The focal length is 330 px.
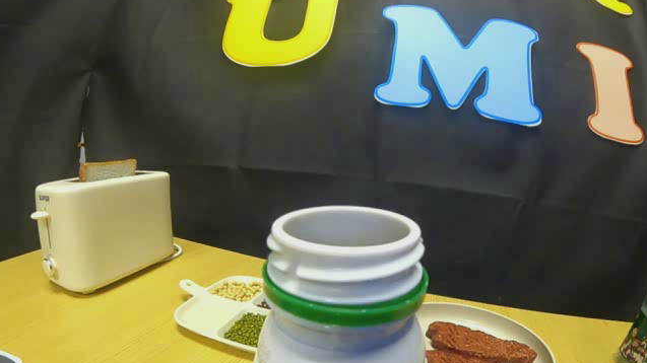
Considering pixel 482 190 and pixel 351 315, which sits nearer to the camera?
pixel 351 315

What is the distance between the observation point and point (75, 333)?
278 mm

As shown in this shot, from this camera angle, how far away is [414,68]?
64.6 cm

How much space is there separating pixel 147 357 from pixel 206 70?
0.79m

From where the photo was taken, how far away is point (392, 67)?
0.66 meters

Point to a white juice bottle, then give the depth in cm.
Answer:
(340, 350), 7.2 cm

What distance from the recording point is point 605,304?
50.4 cm

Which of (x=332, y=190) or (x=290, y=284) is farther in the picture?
(x=332, y=190)

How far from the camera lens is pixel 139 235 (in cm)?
52.8

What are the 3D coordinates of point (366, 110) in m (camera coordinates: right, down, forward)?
(0.086, -0.175, 0.681)

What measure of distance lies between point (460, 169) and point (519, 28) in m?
0.42

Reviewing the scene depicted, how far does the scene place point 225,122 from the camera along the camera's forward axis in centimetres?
79.1

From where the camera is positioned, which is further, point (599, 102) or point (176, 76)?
point (176, 76)

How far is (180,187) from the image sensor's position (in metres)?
0.84

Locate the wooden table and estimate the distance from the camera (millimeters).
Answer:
(111,361), 237 millimeters

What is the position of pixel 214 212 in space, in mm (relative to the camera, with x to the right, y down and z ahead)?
(-275, 81, 810)

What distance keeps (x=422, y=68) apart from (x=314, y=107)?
0.25m

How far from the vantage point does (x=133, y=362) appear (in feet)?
0.80

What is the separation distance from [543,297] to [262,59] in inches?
35.23
